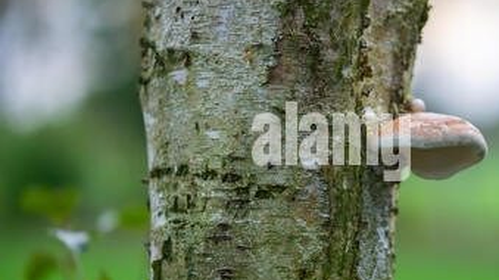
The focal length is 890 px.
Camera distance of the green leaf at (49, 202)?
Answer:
39.6 in
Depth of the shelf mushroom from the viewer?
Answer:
33.9 in
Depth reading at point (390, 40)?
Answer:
35.4 in
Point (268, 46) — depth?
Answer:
32.4 in
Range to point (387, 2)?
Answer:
35.3 in
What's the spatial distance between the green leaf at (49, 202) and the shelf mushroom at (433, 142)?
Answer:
17.6 in
